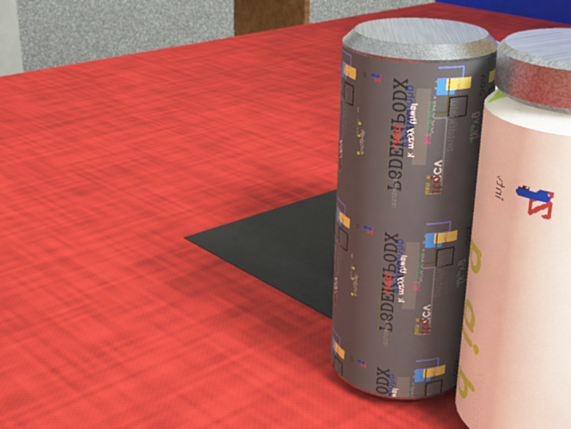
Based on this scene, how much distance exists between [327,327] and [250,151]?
237mm

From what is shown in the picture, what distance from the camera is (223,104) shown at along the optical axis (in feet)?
2.341

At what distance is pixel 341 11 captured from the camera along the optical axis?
4477 millimetres

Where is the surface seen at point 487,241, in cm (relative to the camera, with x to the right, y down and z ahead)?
(6.4, 0.9, 29.2)

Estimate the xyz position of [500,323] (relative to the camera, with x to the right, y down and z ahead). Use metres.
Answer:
(0.069, 0.035, 0.294)

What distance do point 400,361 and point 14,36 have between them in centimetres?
304.4

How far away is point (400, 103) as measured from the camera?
0.296 metres

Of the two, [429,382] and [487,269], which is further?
[429,382]

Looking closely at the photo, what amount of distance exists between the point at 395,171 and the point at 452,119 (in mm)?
25

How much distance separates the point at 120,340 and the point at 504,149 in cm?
18.6

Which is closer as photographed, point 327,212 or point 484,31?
point 484,31

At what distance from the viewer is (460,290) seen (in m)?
0.328

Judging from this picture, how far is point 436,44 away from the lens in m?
0.292

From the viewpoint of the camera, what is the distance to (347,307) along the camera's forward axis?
0.336 metres

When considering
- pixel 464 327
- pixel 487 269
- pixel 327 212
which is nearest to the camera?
pixel 487 269

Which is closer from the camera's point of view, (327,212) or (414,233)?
(414,233)

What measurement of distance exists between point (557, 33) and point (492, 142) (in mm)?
44

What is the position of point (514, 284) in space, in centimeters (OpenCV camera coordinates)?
(7.1, 2.2, 28.6)

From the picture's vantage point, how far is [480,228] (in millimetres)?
296

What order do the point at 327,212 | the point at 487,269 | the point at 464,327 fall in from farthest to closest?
the point at 327,212, the point at 464,327, the point at 487,269

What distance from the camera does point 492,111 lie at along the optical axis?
28.2 cm

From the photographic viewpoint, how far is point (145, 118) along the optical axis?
0.678 metres

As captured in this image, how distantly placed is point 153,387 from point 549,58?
19.0 centimetres
